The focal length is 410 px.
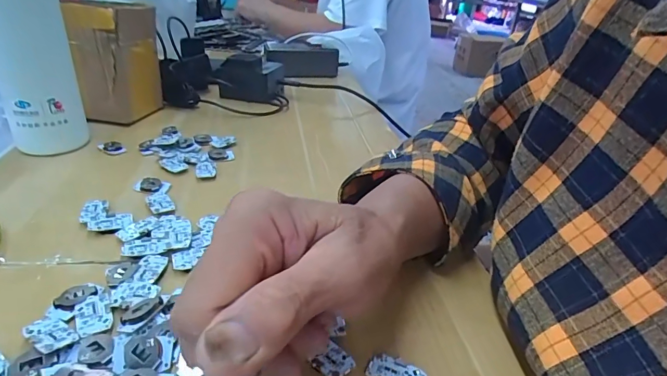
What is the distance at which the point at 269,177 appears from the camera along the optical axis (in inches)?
23.79

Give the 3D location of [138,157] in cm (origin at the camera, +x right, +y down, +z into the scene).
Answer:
(-19.5, -3.0, 41.3)

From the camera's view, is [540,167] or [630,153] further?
[540,167]

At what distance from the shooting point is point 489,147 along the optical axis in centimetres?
32.9

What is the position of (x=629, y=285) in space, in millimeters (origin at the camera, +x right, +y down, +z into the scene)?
(138, 45, 193)

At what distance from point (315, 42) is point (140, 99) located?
0.367 meters

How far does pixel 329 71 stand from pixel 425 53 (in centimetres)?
43.9

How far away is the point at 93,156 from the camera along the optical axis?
1.335ft

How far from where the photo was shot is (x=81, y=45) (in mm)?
425

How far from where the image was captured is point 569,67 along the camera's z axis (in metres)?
0.227

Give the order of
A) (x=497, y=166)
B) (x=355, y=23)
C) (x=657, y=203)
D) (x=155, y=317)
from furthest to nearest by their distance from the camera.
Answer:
(x=355, y=23) > (x=497, y=166) > (x=155, y=317) > (x=657, y=203)

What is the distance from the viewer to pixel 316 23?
3.510 feet

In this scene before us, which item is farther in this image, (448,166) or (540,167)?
(448,166)

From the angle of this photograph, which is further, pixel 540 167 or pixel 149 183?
pixel 149 183

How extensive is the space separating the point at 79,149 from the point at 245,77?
0.779 ft

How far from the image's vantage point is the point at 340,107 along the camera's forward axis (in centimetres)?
63.5

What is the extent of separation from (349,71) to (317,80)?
0.234ft

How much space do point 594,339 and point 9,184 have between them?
0.432 metres

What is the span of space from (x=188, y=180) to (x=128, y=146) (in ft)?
0.343

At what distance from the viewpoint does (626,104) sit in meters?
0.204

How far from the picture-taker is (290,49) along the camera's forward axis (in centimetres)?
70.9

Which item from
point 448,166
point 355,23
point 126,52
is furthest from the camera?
point 355,23

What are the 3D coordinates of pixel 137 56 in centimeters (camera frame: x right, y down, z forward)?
(-21.9, -14.6, 45.8)
